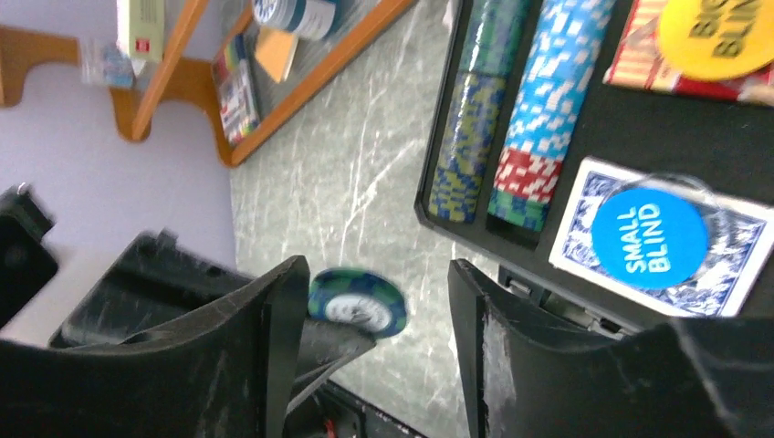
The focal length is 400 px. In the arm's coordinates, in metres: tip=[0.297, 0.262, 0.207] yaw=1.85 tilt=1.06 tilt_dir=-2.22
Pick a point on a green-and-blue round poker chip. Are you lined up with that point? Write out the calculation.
Green-and-blue round poker chip: pixel (356, 298)
Where the gripper would land if lowered straight down: (552, 231)
Error right in the image ≈ -0.007 m
Error up in the image ≈ -0.013 m
Image right, in the arm's axes = (cos(yaw), sin(yaw)) = (cos(1.85), sin(1.85)) = (-0.276, 0.961)
Image up, in the arm's axes = (-sin(yaw), cos(yaw)) = (-0.961, -0.276)
Move = error right * image right + error up * image up = -0.007 * (-0.276, 0.961) + (-0.013) * (-0.961, -0.276) = (0.014, -0.003) m
New position = tip + move = (0.297, 0.262) + (0.014, -0.003) = (0.311, 0.259) m
Length of the move = sqrt(0.014^2 + (-0.003)^2) = 0.014 m
Lined up (within 0.02 m)? 0.014 < 0.02, so yes
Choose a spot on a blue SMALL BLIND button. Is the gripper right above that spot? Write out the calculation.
Blue SMALL BLIND button: pixel (649, 228)
Where the gripper would land if lowered straight down: (552, 231)
Error right in the image ≈ 0.058 m
Error up in the image ≈ 0.009 m
Image right, in the arm's axes = (cos(yaw), sin(yaw)) = (cos(1.85), sin(1.85)) = (-0.276, 0.961)
Image up, in the arm's axes = (-sin(yaw), cos(yaw)) = (-0.961, -0.276)
Move = error right * image right + error up * image up = 0.058 * (-0.276, 0.961) + 0.009 * (-0.961, -0.276) = (-0.025, 0.053) m
New position = tip + move = (0.297, 0.262) + (-0.025, 0.053) = (0.272, 0.315) m
Length of the move = sqrt((-0.025)^2 + 0.053^2) = 0.059 m
Lined up (within 0.02 m)? 0.059 >= 0.02, so no
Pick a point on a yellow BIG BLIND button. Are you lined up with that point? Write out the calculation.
Yellow BIG BLIND button: pixel (716, 32)
Where the gripper would land if lowered straight down: (552, 231)
Error right in the image ≈ 0.078 m
Error up in the image ≈ 0.095 m
Image right, in the arm's axes = (cos(yaw), sin(yaw)) = (cos(1.85), sin(1.85)) = (-0.276, 0.961)
Image up, in the arm's axes = (-sin(yaw), cos(yaw)) = (-0.961, -0.276)
Move = error right * image right + error up * image up = 0.078 * (-0.276, 0.961) + 0.095 * (-0.961, -0.276) = (-0.113, 0.049) m
New position = tip + move = (0.297, 0.262) + (-0.113, 0.049) = (0.184, 0.311) m
Length of the move = sqrt((-0.113)^2 + 0.049^2) = 0.123 m
Lined up (within 0.02 m)? 0.123 >= 0.02, so no
